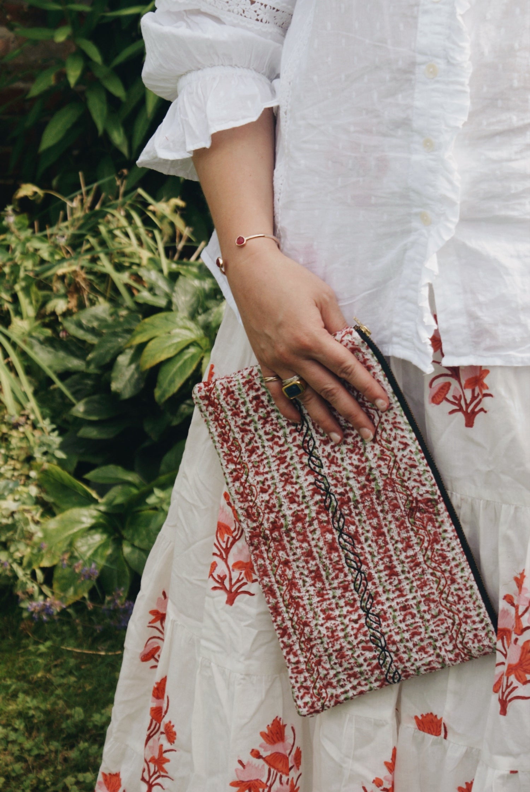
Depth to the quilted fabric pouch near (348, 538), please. 821mm.
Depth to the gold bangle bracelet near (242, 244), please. 838mm.
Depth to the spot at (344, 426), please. 821mm.
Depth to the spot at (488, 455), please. 779mm.
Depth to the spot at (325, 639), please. 826mm.
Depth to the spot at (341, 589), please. 826mm.
